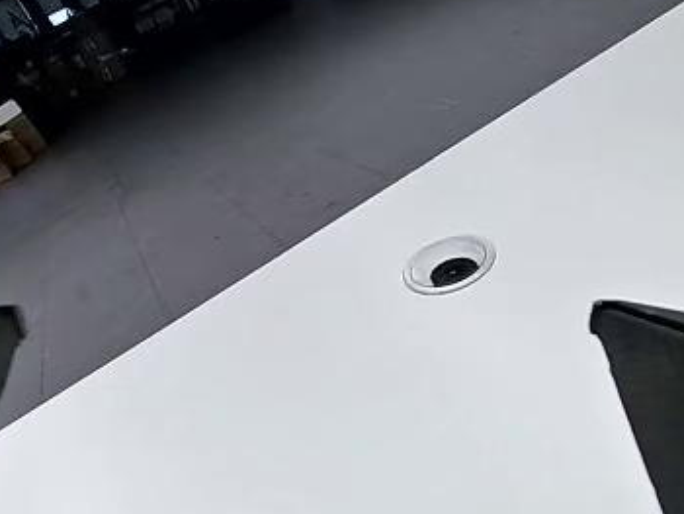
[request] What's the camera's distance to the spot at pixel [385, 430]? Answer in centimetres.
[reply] 31.3 cm
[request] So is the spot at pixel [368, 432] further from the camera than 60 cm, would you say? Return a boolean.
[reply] false
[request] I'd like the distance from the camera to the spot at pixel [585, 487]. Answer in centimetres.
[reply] 23.8 cm
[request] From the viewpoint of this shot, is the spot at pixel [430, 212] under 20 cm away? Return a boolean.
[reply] false
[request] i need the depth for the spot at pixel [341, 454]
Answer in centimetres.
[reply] 31.2 cm
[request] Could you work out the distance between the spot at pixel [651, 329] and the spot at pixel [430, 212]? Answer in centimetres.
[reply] 41.9 cm
